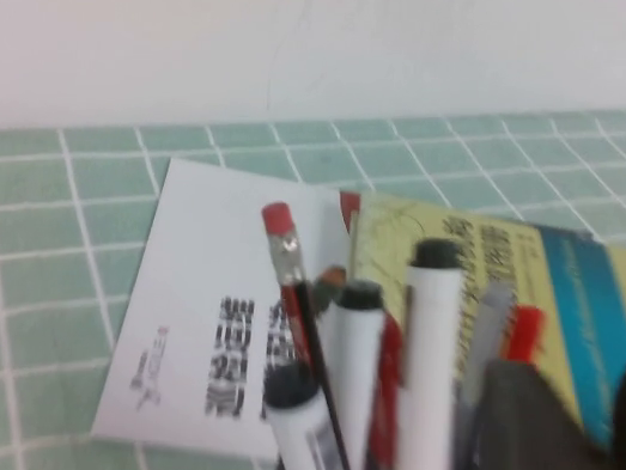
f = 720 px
Say the depth of the point at column 552, row 124. Measure in cm. -> It's roughly 59.5 cm from the lens.
i need the depth for the point at column 115, row 268
Measure in cm. -> Its depth is about 39.7 cm.
What's the camera depth reading for the point at column 608, row 251 in cm? -> It's 44.2 cm away.
Measure the point at column 552, row 124 to the point at column 93, row 444, straight line. Measure in cm. -> Best guess: 44.1 cm.
